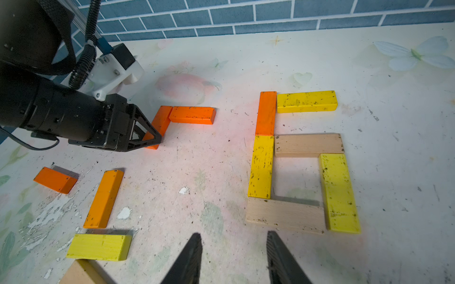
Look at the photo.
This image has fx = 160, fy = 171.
side-to-side offset of the orange bar at x=60, y=182 from fingertips
Measure in millimetres. Use a full sentence. Answer: Lining my fingers up with the orange bar at x=60, y=182 takes a sideways move of 315 mm to the left.
How far must the jaws travel forward to reach the level of the orange bar at x=60, y=182? Measure in millimetres. Use a full sentence. Answer: The forward distance from the fingertips along the approach axis to the orange bar at x=60, y=182 is 172 mm.
